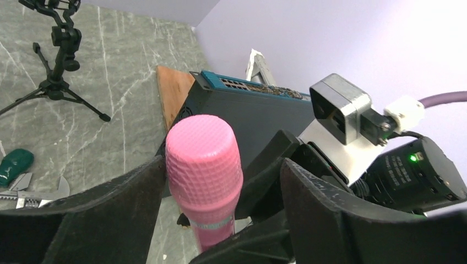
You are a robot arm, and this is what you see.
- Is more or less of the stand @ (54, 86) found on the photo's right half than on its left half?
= less
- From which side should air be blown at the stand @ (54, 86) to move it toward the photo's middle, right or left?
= left
